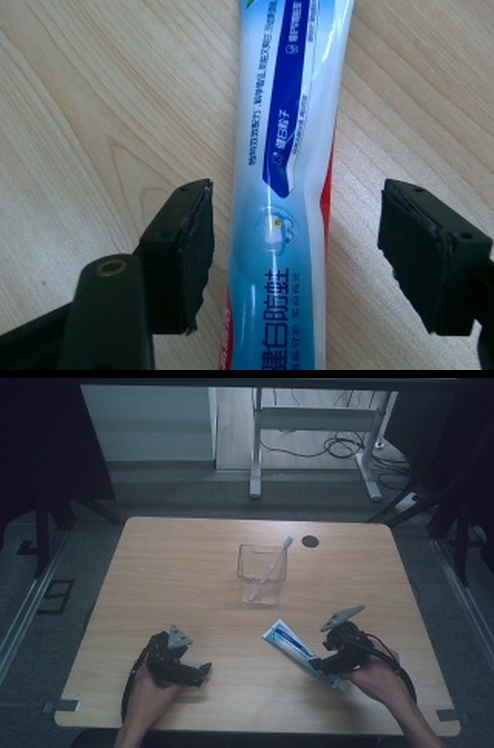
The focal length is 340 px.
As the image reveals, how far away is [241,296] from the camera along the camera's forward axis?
0.11 metres

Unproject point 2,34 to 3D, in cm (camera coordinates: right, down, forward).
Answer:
(-13.0, -8.0, 18.7)

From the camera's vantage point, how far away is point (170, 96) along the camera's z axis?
0.17 metres

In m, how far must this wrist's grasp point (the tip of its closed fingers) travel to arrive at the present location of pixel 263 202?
0.01

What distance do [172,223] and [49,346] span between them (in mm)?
32

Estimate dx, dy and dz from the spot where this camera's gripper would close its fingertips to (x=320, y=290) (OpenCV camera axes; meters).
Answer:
(0.009, 0.030, 0.002)

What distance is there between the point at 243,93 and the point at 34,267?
12.3cm

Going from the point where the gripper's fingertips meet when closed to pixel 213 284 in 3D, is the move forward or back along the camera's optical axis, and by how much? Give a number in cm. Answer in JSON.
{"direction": "forward", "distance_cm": 3.6}

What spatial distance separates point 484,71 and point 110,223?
187 millimetres

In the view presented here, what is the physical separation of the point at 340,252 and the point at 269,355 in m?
0.06

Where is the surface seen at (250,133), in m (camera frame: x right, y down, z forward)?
(0.002, -0.019, 0.125)

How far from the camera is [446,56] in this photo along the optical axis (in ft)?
0.50

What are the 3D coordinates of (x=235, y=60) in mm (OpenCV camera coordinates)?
(-6, -61, 166)

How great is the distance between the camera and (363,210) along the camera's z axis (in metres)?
0.14

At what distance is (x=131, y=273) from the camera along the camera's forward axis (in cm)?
6.6

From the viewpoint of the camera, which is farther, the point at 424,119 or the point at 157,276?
the point at 424,119

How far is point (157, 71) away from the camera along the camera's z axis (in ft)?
0.56

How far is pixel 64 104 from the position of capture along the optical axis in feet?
0.57

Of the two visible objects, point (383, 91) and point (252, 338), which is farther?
point (383, 91)

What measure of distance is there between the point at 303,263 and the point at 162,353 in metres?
0.08

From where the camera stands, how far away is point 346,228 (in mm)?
144

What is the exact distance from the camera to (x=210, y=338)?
0.14m

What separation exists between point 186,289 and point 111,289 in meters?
0.02

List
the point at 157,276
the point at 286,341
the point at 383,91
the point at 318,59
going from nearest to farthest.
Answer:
the point at 157,276 → the point at 286,341 → the point at 318,59 → the point at 383,91

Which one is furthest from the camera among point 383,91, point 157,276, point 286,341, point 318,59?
point 383,91

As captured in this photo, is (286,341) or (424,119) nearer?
(286,341)

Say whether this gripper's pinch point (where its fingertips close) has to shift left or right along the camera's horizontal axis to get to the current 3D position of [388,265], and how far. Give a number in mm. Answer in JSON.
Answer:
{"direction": "right", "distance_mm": 44}
